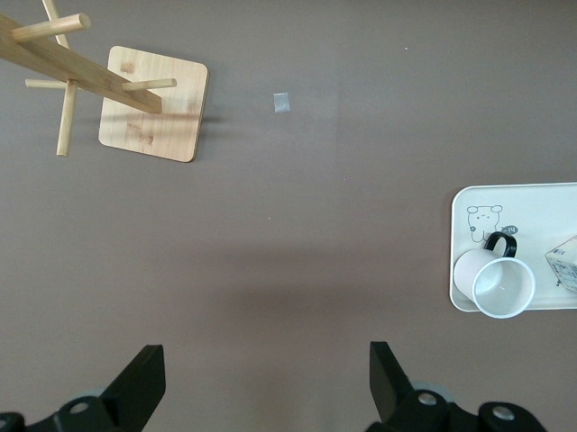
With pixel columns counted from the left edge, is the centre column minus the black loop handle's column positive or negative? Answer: negative
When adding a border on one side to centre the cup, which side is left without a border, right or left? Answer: left
